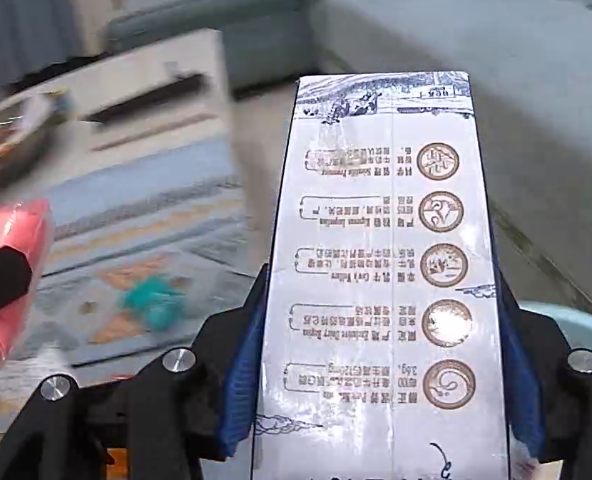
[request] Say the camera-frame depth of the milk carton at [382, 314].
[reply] 3.8 in or so.
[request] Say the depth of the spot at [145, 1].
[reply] 57.7 in or so.
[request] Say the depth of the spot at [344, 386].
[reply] 3.6 in or so.
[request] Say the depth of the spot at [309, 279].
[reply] 4.1 in or so.
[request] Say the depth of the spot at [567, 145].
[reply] 16.7 in or so.
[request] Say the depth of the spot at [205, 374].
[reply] 3.4 in or so.
